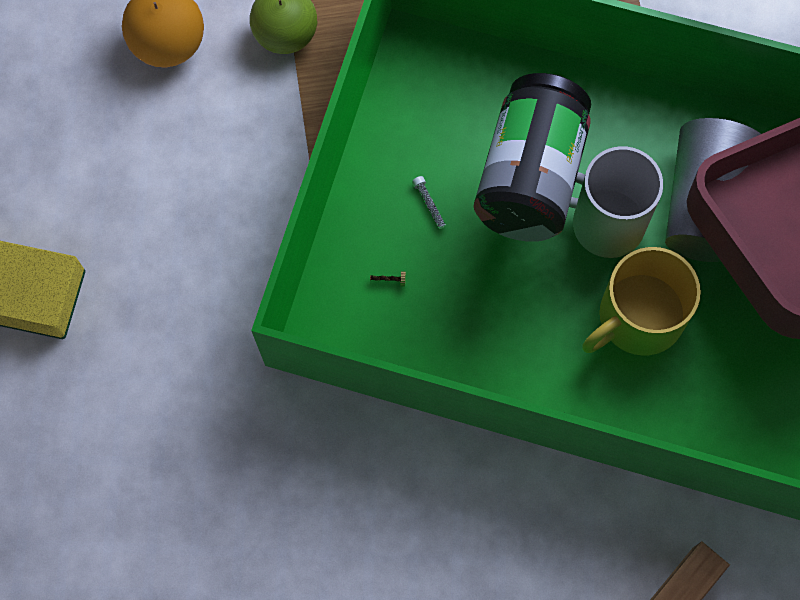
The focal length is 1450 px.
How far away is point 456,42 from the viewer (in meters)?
1.464

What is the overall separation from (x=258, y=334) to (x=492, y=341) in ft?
0.782

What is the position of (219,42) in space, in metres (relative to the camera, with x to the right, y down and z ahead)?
(-0.184, -0.262, 1.473)

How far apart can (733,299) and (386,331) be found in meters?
0.332

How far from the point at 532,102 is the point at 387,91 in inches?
8.75

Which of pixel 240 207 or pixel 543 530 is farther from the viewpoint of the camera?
pixel 240 207

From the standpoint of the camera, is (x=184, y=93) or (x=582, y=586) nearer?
(x=582, y=586)

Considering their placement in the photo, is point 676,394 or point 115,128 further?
point 115,128

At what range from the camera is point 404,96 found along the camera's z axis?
144.7 centimetres

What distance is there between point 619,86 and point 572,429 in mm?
388

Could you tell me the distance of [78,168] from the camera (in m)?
1.434

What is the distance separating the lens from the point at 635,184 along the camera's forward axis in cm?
137.3

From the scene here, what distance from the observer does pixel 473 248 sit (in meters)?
1.398

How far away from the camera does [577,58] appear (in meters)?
1.457

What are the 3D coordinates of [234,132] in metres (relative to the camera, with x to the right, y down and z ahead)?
(-0.165, -0.167, 1.443)

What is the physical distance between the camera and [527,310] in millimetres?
1379

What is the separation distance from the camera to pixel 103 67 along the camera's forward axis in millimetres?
1467
